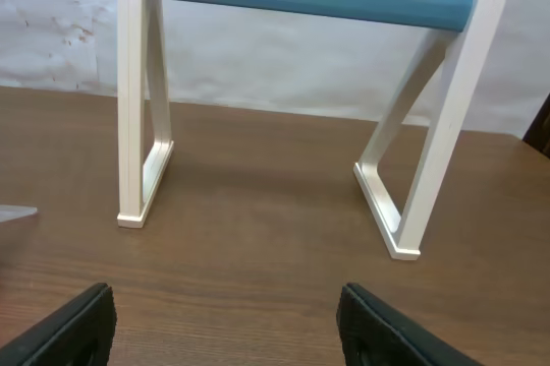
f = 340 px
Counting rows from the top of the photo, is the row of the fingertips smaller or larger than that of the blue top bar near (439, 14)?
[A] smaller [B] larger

B

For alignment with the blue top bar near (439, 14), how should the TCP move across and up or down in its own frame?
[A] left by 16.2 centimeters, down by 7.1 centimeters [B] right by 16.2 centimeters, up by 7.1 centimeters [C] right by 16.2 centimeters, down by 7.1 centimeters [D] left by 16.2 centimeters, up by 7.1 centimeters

B

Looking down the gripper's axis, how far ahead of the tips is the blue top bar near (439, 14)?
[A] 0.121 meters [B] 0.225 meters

B

